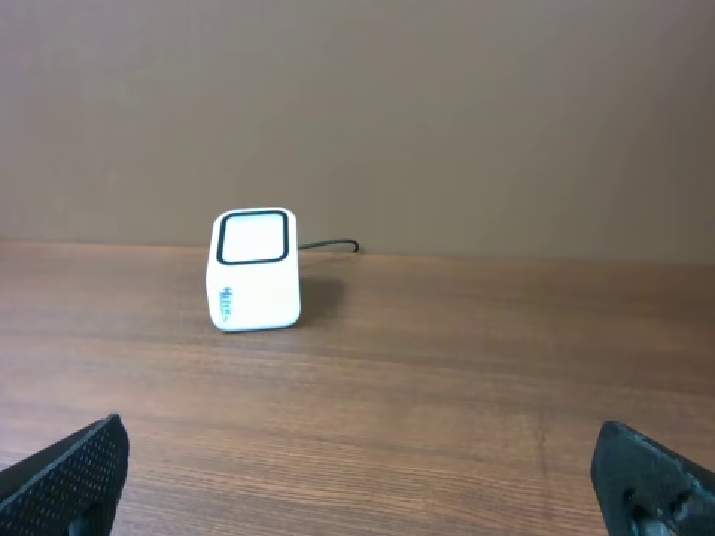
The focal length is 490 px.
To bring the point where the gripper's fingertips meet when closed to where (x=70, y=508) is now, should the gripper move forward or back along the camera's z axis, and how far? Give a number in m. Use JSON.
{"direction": "back", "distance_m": 0.017}

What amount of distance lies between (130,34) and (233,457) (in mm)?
510

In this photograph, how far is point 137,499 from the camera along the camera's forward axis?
0.31 meters

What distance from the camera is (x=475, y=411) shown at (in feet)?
1.21

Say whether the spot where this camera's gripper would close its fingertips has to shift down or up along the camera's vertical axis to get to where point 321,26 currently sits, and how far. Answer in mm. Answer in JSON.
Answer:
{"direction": "up", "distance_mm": 303}

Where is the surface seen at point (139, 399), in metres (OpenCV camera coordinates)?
(-0.179, 0.108, 0.394)

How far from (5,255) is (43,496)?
0.77 meters

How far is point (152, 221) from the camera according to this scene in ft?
2.24

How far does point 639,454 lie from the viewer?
3.13 inches

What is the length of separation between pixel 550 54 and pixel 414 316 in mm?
313

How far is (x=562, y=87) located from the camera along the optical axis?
0.52m

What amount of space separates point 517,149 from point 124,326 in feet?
1.55

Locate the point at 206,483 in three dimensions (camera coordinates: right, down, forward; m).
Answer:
(-0.100, 0.142, 0.317)

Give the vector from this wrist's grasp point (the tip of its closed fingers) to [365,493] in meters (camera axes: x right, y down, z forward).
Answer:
(0.005, 0.109, 0.211)

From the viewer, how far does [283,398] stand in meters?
0.39

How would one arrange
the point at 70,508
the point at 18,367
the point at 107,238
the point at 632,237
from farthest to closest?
the point at 107,238 > the point at 632,237 > the point at 18,367 > the point at 70,508

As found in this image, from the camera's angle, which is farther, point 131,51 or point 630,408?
point 131,51

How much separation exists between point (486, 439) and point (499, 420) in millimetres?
23

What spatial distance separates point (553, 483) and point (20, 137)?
757mm

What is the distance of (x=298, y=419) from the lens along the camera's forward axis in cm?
36.8

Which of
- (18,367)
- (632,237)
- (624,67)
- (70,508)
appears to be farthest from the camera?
(632,237)

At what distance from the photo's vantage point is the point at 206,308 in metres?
0.53

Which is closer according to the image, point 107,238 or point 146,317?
point 146,317

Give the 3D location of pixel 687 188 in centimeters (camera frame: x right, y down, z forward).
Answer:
(37.6, -9.1, 54.3)

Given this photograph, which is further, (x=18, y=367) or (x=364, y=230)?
(x=364, y=230)

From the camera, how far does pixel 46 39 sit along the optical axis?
59.3 cm

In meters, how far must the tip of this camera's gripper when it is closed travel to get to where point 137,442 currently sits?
0.32
